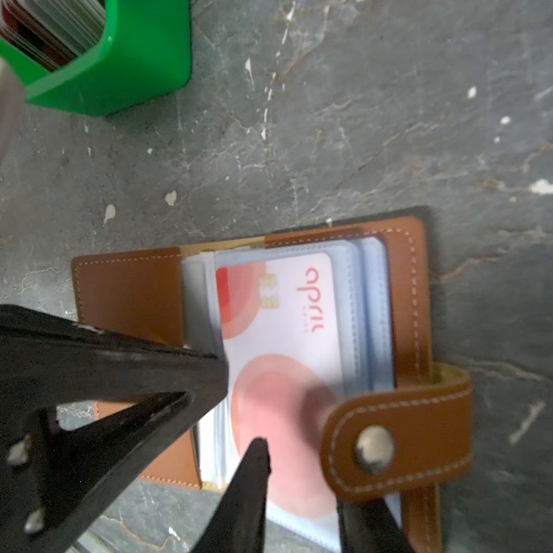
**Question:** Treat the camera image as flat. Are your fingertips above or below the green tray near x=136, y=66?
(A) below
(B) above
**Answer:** (A)

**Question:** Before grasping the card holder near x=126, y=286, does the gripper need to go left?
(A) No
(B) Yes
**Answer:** (B)

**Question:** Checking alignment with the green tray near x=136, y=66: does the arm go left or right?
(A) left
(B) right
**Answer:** (A)

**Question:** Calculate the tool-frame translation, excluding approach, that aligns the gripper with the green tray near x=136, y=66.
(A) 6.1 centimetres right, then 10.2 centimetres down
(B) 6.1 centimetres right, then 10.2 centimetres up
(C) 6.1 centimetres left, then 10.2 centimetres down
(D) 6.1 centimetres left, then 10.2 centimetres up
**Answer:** (D)

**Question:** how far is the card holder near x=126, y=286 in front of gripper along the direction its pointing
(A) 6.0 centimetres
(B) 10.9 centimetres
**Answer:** (A)

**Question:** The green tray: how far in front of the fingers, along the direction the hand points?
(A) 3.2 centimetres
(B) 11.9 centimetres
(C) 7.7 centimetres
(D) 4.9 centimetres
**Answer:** (C)

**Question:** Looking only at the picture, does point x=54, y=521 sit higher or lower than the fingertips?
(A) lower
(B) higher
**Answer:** (A)

